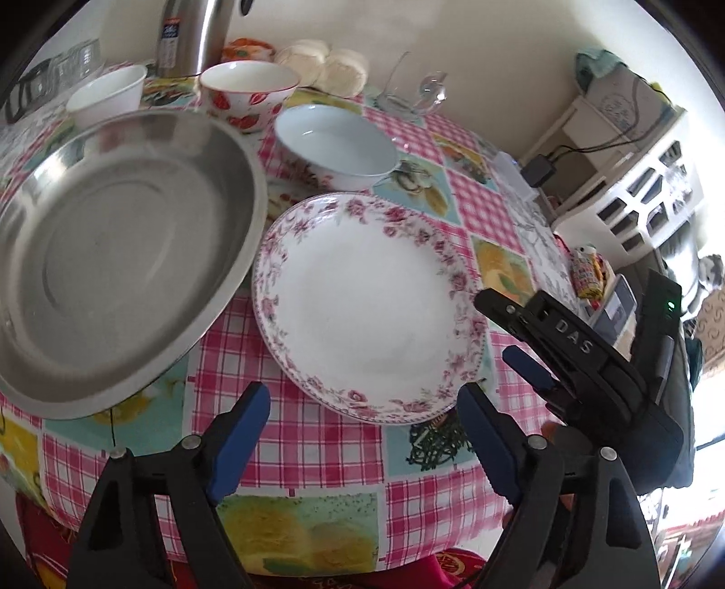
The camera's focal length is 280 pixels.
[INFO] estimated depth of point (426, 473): 17.3 cm
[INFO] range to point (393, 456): 17.2 cm
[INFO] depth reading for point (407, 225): 23.8 cm
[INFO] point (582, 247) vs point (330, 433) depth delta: 29.7 cm
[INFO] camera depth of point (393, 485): 16.2 cm
